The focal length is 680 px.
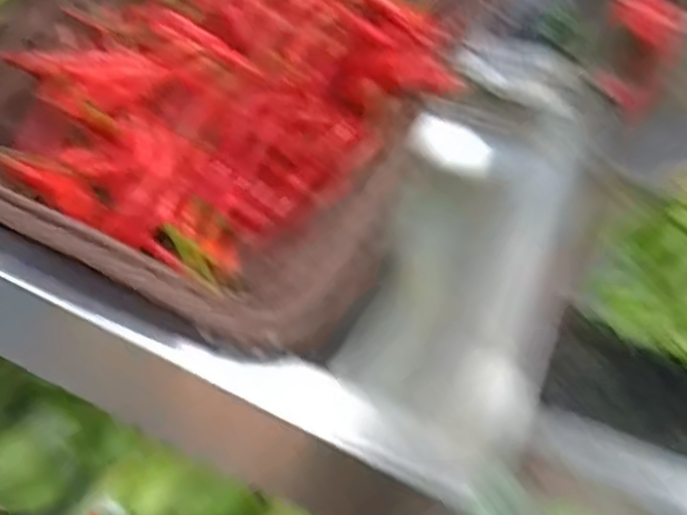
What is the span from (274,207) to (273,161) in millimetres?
26

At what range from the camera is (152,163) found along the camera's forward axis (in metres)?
0.361

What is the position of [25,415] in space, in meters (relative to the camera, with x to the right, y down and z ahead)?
(-0.376, 0.187, 0.777)

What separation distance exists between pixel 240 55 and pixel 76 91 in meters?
0.096

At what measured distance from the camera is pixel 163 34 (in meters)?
0.381

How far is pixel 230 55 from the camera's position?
1.277 ft

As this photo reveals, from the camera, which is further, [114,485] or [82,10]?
[114,485]

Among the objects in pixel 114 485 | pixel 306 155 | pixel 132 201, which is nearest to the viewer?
pixel 132 201

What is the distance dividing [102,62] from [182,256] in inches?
5.01

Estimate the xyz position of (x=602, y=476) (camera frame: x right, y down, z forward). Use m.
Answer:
(0.286, 0.244, 0.809)

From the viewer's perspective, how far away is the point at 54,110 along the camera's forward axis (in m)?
0.378

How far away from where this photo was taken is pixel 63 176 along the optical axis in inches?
14.38

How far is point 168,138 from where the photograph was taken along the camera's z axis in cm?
37.0

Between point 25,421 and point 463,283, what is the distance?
58.3 centimetres

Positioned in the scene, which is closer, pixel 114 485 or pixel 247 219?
pixel 247 219

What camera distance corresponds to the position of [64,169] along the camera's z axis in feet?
1.199

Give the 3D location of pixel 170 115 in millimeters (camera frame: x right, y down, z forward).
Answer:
(-99, -81, 377)

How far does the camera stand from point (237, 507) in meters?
0.743

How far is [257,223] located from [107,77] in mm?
120

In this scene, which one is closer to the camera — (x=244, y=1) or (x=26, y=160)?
(x=26, y=160)

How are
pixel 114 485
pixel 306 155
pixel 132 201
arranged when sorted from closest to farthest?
pixel 132 201 < pixel 306 155 < pixel 114 485

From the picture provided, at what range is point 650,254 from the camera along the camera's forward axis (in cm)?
110.6

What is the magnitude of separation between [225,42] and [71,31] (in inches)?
4.20
